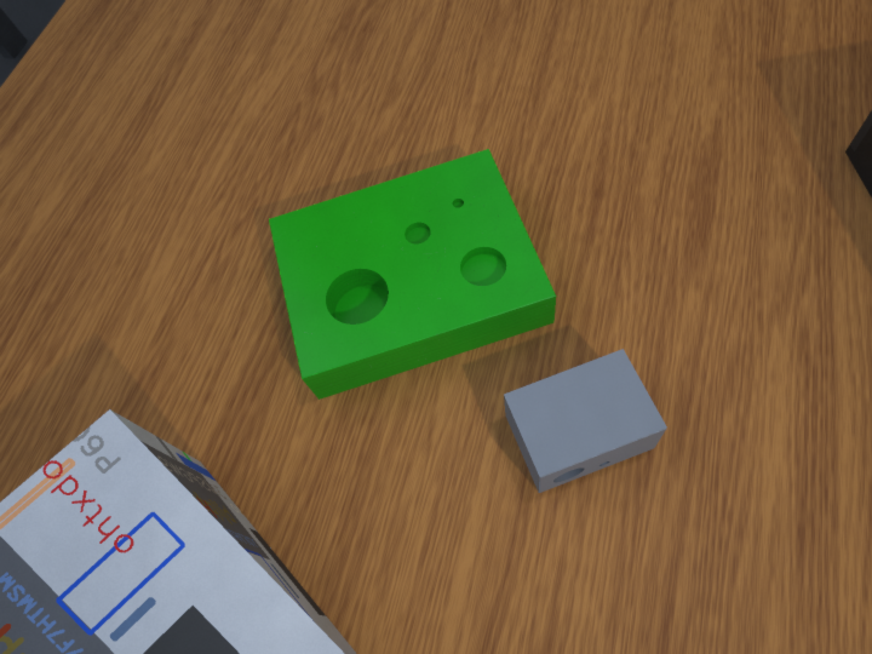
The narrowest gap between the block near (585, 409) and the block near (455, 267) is 4 cm.
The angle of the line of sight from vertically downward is 28°.
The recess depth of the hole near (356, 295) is 2 cm.
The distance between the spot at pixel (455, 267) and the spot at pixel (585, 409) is 10 cm.
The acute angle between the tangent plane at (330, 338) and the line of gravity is 90°.
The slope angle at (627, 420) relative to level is 0°.
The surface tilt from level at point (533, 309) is 89°.
